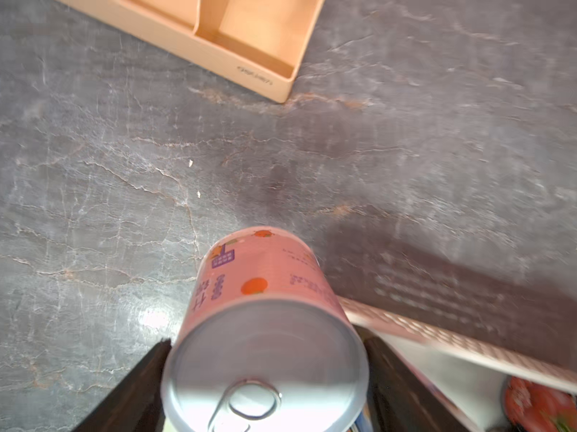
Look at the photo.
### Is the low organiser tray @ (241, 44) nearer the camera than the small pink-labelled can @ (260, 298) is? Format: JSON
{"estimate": false}

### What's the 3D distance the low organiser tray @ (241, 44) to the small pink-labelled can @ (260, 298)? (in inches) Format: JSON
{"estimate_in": 9.1}

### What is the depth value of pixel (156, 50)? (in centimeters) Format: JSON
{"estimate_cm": 21.9}

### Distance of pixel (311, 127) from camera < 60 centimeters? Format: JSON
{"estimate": true}

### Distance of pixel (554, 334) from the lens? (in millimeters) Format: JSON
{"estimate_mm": 296}

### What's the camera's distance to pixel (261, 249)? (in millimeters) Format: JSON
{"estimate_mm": 108}

